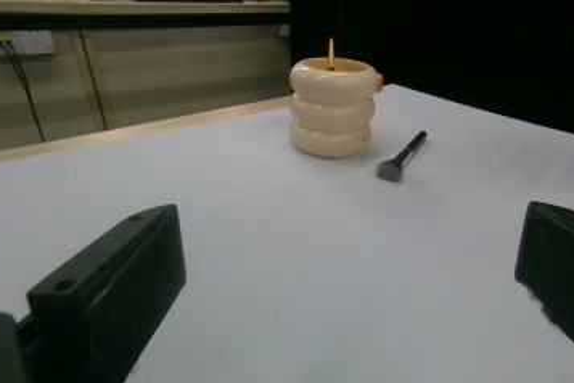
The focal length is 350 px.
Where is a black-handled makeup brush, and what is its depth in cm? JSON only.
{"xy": [389, 169], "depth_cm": 37.3}
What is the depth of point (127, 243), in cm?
7.0
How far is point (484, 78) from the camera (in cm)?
95.0
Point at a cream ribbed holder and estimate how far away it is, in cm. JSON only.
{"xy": [333, 102], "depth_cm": 37.6}
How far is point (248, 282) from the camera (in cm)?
23.9
